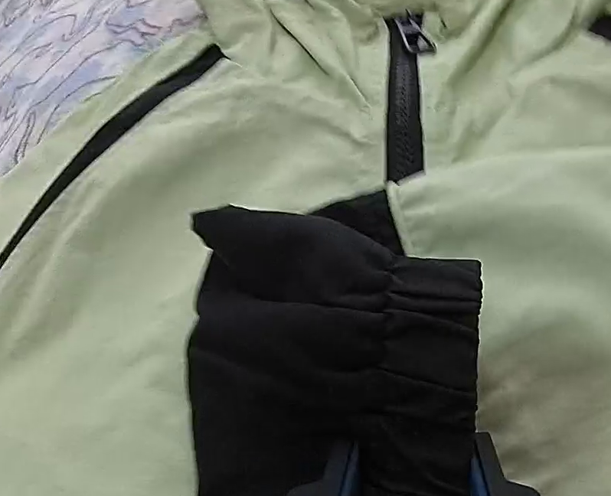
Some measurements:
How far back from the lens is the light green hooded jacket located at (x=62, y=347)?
19.4 centimetres
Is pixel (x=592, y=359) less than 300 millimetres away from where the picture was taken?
yes
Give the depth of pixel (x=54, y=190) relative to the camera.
23.6 centimetres
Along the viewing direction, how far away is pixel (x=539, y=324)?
14.2 centimetres
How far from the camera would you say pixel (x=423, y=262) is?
11.4 centimetres
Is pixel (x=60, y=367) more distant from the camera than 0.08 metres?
yes
